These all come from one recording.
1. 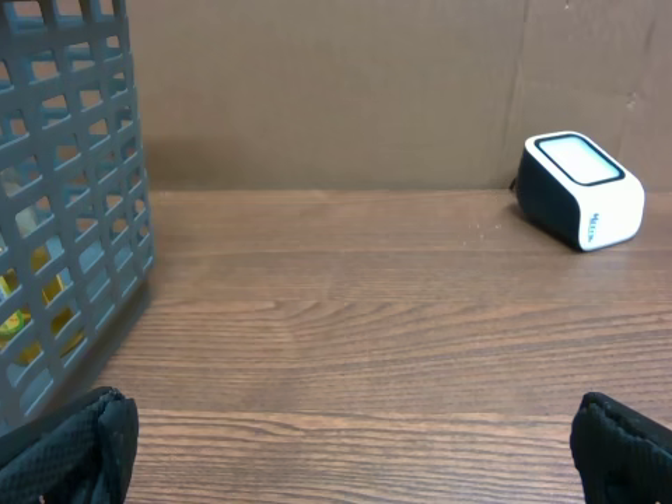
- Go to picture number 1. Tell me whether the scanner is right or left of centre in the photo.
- right
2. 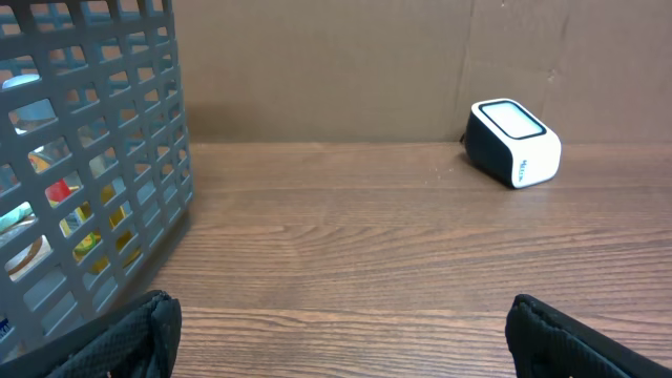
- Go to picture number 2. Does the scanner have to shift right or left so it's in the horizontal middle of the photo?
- left
